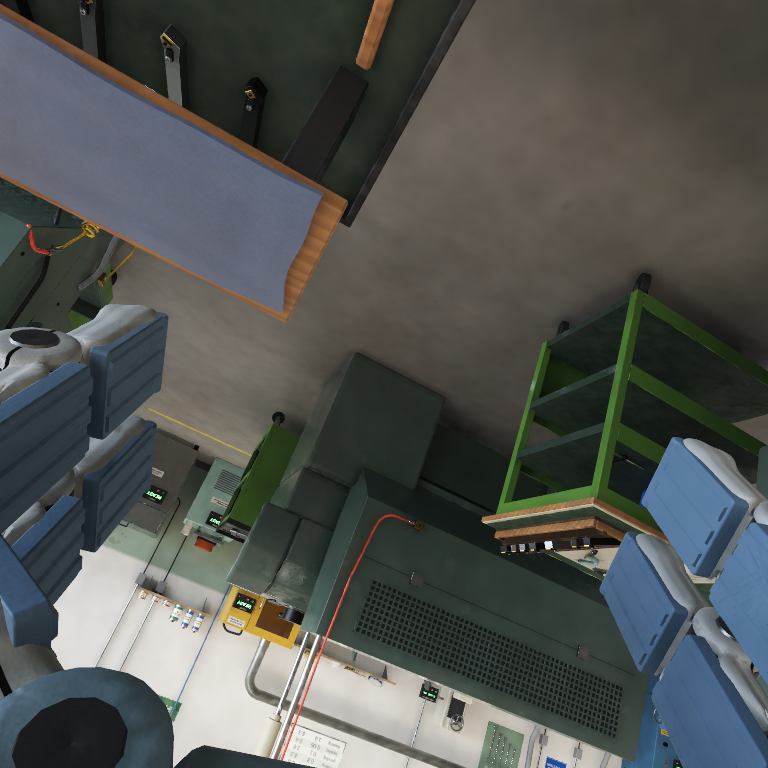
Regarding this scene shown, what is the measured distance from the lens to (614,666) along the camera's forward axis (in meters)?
2.78

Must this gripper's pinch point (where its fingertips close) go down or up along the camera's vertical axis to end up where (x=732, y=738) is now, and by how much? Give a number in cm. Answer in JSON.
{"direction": "down", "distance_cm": 4.2}

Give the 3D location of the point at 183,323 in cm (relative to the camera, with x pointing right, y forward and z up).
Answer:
(-121.1, 360.7, 36.6)

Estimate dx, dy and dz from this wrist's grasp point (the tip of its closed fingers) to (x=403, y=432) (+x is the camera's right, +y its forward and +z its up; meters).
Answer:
(0.096, 2.933, -0.231)

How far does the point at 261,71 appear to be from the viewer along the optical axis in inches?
29.09

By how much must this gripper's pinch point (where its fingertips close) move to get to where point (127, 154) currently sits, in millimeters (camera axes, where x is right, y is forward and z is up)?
(-260, 447, 248)

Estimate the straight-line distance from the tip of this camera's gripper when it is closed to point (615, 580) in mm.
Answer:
63

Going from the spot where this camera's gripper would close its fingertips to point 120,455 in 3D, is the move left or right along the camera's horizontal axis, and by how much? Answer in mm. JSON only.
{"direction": "left", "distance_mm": 62}

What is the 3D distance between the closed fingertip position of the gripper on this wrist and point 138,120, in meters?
0.53

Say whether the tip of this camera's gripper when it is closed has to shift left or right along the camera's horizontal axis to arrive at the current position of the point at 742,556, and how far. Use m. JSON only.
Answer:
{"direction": "right", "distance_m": 0.062}

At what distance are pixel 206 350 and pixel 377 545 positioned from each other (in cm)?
193.5

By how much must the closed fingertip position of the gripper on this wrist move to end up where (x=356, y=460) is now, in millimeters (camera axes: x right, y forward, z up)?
(-140, 2796, -358)

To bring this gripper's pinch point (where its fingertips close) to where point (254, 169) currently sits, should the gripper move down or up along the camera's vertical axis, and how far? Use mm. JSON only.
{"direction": "up", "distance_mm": 216}

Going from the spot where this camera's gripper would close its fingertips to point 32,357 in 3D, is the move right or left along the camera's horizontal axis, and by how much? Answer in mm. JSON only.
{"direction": "left", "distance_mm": 63}

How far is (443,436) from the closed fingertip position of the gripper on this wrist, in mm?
3150

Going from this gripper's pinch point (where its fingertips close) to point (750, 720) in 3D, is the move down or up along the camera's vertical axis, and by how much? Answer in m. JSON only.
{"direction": "down", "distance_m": 0.039}

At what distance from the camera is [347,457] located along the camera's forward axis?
9.621ft

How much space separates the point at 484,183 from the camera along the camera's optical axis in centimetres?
187.4

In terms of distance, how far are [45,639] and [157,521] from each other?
20.446 feet

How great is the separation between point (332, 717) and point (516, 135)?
6.26m
